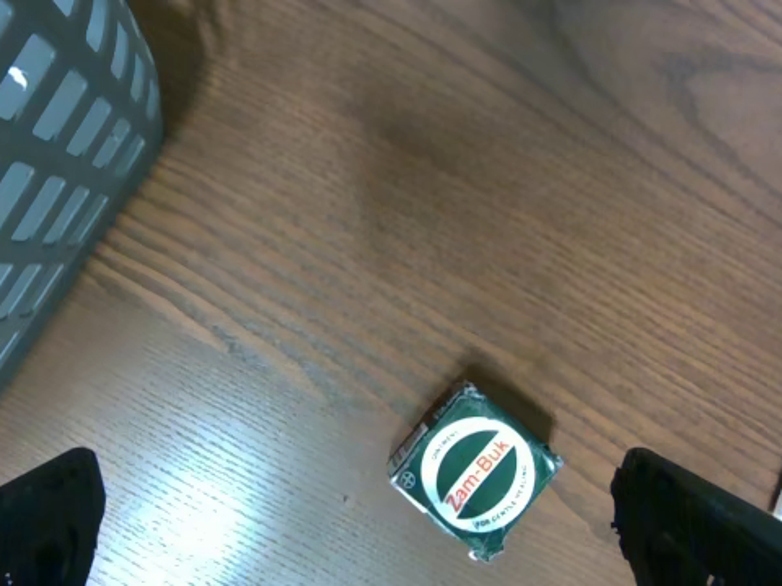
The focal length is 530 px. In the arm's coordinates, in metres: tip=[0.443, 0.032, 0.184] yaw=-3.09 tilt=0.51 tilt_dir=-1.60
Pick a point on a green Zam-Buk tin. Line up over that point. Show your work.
Green Zam-Buk tin: at (471, 464)
Spot straight below the gripper: (336, 374)
Offset right in the picture ≈ 0.066 m
Offset up in the picture ≈ -0.041 m
Picture right, in the arm's axes = (cos(yaw), sin(yaw)) = (cos(-3.09), sin(-3.09)) = (-0.999, -0.052)
Picture up, in the arm's axes = (-sin(yaw), cos(yaw)) = (0.052, -0.999)
Move = offset right × picture right + offset up × picture up = 0.066 × (-0.999, -0.052) + (-0.041) × (0.052, -0.999) = (-0.068, 0.038) m
Goal = tip + move = (0.443, 0.032) + (-0.068, 0.038) = (0.375, 0.070) m
Length of the move = √((-0.068)² + 0.038²) = 0.078 m
Lined up before moving (within 0.02 m)? 0.078 ≥ 0.02, so no
